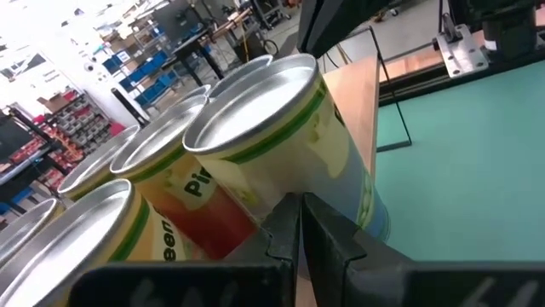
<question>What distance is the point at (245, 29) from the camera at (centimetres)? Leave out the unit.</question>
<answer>430</answer>
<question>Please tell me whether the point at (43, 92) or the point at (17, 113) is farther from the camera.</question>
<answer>point at (43, 92)</answer>
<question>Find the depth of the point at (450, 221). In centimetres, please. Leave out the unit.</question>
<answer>28</answer>
